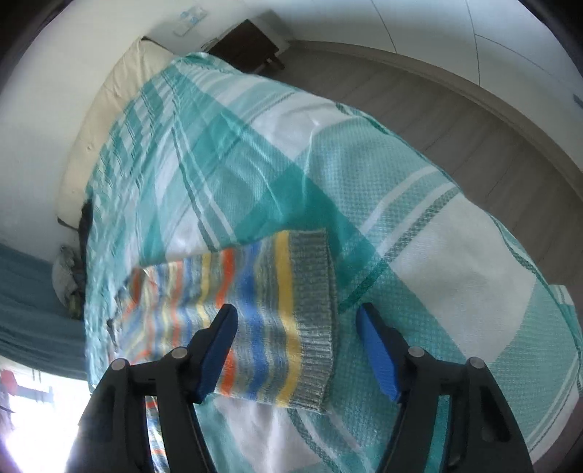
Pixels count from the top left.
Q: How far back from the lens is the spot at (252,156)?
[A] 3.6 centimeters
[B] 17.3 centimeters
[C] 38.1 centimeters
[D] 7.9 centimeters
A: [B]
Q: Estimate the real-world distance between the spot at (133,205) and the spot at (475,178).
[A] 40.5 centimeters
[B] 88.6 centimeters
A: [B]
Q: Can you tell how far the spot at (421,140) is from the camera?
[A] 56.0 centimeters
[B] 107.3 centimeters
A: [A]
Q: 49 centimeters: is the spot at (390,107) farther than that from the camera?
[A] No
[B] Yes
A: [B]
